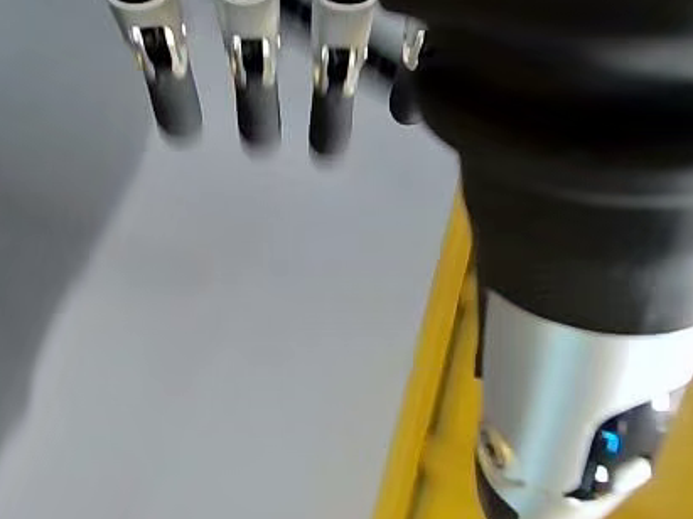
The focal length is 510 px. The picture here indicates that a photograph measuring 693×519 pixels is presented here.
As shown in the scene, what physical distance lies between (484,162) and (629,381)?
64 millimetres

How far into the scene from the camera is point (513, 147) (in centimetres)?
7.1

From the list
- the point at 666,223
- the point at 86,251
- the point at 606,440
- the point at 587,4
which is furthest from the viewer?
the point at 86,251

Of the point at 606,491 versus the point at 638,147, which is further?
the point at 606,491

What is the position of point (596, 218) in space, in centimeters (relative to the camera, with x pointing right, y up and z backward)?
(4.0, 0.7, -8.4)

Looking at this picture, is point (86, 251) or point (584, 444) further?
point (86, 251)

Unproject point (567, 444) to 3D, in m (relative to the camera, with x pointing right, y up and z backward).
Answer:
(0.057, -0.047, -0.135)

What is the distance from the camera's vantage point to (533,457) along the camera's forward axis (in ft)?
0.488

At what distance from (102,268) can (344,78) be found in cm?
62.5

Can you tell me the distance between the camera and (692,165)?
0.199 feet

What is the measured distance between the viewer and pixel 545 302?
0.360 feet

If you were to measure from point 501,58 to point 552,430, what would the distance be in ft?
0.339

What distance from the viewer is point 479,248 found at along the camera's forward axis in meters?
0.114

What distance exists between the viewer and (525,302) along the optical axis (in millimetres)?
114

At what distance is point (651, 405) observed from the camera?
0.114 m

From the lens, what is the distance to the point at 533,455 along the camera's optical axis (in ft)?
0.486

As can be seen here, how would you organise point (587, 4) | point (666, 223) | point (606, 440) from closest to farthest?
point (587, 4) < point (666, 223) < point (606, 440)

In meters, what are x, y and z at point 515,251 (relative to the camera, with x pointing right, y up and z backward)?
(0.033, 0.002, -0.100)

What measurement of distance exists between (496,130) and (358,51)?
80mm

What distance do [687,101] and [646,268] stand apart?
0.041m

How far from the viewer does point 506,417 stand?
0.143 meters
